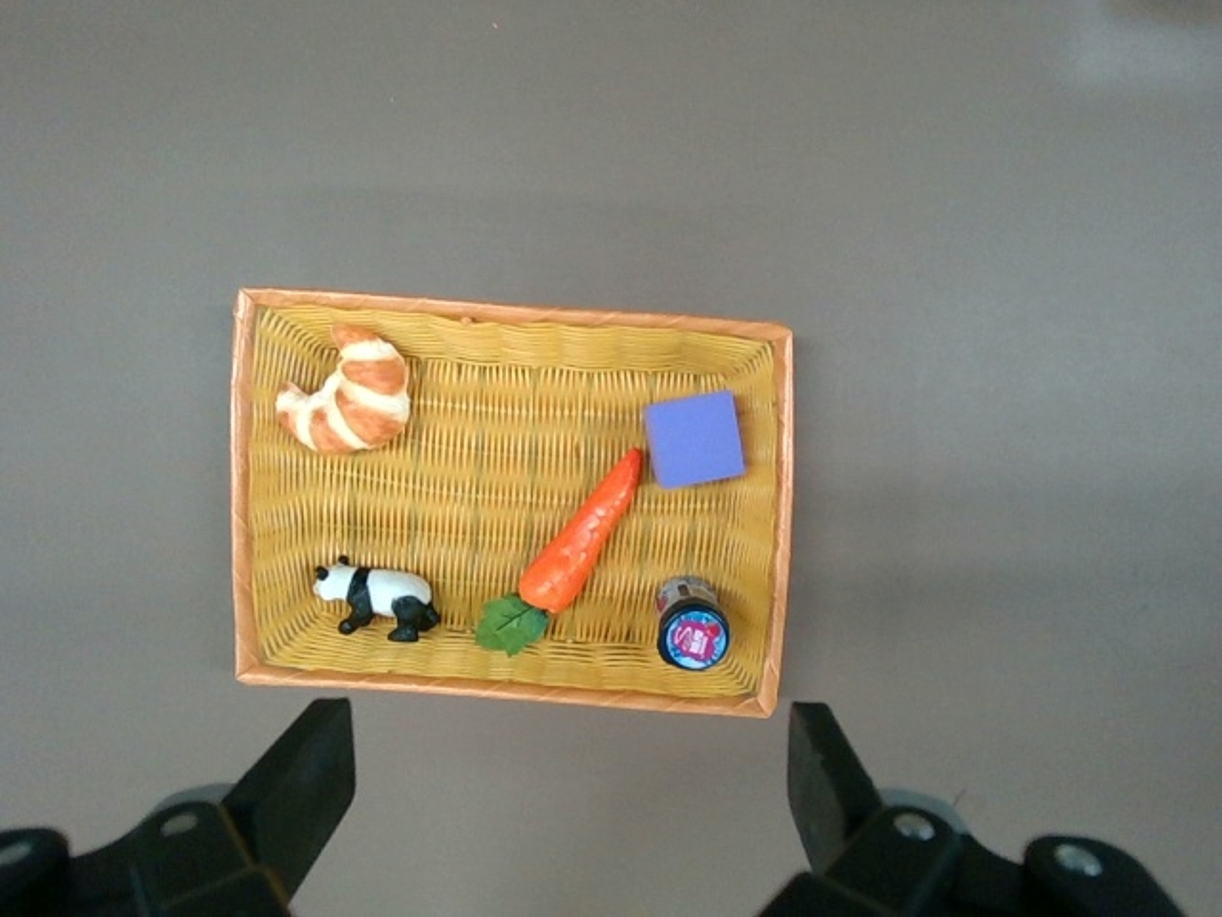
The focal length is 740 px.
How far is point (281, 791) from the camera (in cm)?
11.8
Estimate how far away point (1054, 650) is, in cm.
59.7
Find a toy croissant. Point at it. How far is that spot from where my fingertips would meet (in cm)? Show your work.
Where the fingertips would meet: at (570, 746), depth ≈ 16.4 cm
Toy croissant: at (358, 409), depth ≈ 53.0 cm
Forward = object depth − fingertip depth = 53.0 − 16.4 = 36.6 cm
Right of the fingertips ≈ -17.6 cm
Down from the fingertips ≈ -10.3 cm
Total distance = √(forward² + right² + down²) = √(36.6² + (-17.6)² + (-10.3)²) = 41.9 cm
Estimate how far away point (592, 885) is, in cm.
60.6
